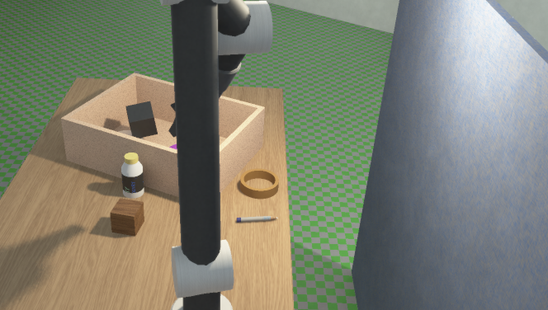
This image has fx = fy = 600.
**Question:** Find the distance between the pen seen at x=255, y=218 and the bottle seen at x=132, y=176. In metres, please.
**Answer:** 0.29 m

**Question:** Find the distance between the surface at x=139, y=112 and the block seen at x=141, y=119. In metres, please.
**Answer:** 0.03 m

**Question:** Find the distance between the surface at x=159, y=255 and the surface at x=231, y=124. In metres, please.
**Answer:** 0.48 m

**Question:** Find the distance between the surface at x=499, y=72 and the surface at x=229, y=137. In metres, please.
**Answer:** 0.63 m

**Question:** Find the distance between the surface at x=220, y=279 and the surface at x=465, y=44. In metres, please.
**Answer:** 0.67 m

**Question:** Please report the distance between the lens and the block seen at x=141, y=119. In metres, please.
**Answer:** 1.49 m

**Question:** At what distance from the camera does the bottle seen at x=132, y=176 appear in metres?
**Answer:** 1.36 m

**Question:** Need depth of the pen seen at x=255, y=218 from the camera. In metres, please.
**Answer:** 1.34 m

